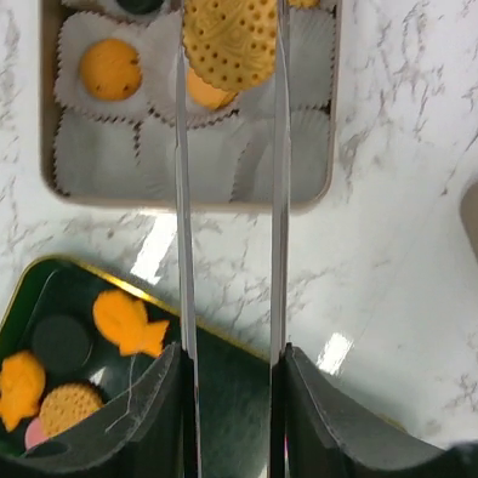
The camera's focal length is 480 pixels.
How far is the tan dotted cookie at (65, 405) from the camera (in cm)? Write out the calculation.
Actual span ≈ 4.6 cm
Opposite edges: (40, 421), (93, 390)
Apparent span = √((93 - 40)² + (421 - 390)²) = 61 px
Distance from the camera = focal length · actual span / apparent span = 480 · 4.6 / 61 = 36.2 cm
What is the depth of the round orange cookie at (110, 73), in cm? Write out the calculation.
Actual span ≈ 4.1 cm
Opposite edges: (110, 39), (110, 100)
Apparent span = 100 - 39 = 61 px
Distance from the camera = focal length · actual span / apparent span = 480 · 4.1 / 61 = 32.3 cm
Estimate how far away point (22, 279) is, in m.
0.34
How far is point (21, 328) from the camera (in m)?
0.36
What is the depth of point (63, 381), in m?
0.37
